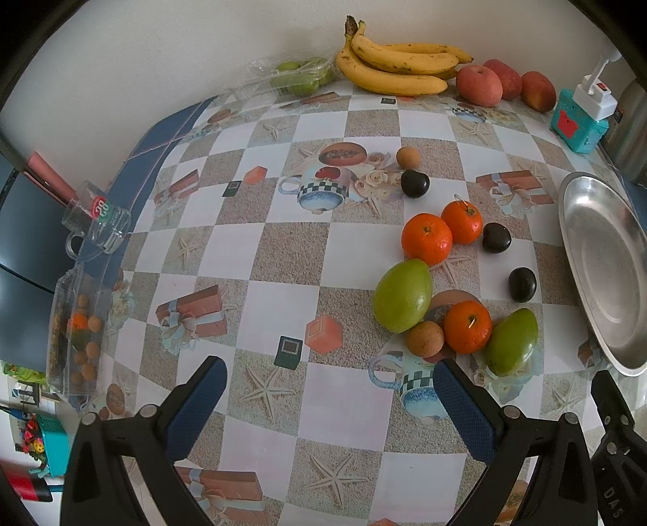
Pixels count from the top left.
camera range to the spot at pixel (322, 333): 192 millimetres.
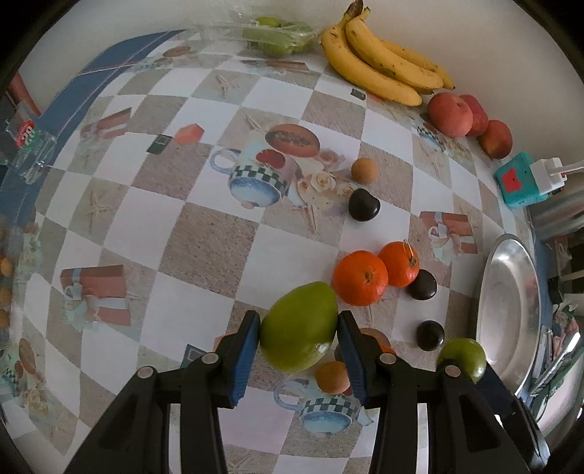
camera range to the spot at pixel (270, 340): 107 millimetres.
